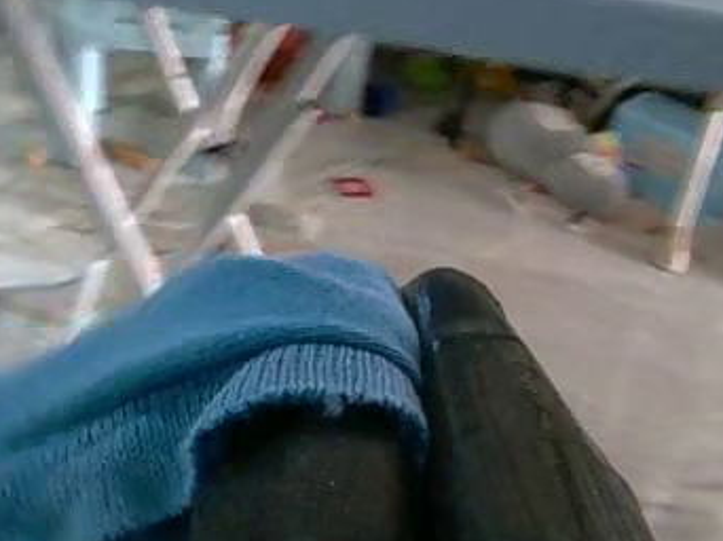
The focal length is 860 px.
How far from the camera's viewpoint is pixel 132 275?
0.782 metres

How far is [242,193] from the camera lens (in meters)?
0.802

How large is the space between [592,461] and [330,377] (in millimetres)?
21

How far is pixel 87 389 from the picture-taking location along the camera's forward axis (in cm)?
7.7

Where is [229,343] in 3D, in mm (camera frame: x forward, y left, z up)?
(71, 11, -6)

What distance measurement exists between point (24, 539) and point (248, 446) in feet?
0.100

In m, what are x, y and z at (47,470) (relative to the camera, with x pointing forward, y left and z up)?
(0.078, 0.029, -0.019)

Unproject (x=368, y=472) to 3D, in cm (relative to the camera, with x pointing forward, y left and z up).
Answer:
(6.1, 0.0, -1.4)

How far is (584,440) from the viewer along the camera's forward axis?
0.222 ft

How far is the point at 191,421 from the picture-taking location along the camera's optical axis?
0.229 ft

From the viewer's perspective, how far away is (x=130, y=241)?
77.3 centimetres

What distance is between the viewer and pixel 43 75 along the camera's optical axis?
0.690m

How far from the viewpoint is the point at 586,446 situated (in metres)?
0.067

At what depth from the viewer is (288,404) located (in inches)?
2.52
